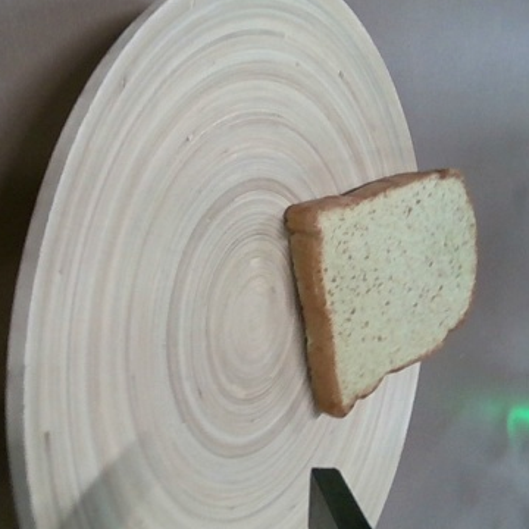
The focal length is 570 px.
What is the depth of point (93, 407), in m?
0.178
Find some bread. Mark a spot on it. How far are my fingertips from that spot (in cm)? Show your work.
Where the fingertips would meet: pixel (146, 480), depth: about 16.4 cm
Bread: pixel (385, 254), depth: about 30.7 cm
Forward = object depth - fingertip depth = 30.7 - 16.4 = 14.3 cm
Right of the fingertips: about 12.0 cm
Down from the fingertips: about -6.8 cm
Straight-line distance = sqrt(forward^2 + right^2 + down^2) = sqrt(14.3^2 + 12.0^2 + (-6.8)^2) = 19.9 cm
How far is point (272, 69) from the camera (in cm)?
24.7
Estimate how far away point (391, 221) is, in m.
0.307
